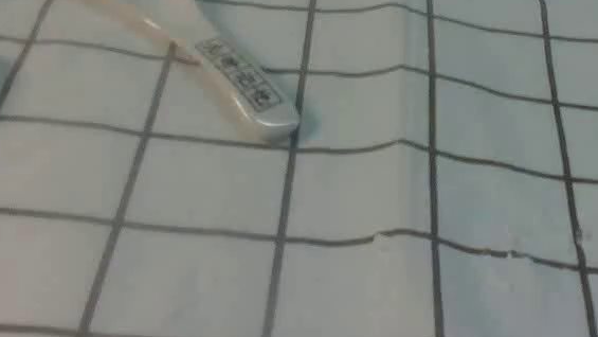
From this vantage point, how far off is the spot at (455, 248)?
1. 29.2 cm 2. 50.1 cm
1.
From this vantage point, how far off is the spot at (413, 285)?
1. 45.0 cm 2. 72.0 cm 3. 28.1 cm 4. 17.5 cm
3.
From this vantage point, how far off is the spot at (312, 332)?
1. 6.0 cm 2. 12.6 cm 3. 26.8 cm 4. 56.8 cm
3.
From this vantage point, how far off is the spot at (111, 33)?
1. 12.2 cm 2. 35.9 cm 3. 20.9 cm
2.
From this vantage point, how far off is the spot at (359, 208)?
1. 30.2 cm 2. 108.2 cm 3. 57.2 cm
1.
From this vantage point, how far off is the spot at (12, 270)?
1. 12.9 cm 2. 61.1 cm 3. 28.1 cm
3.
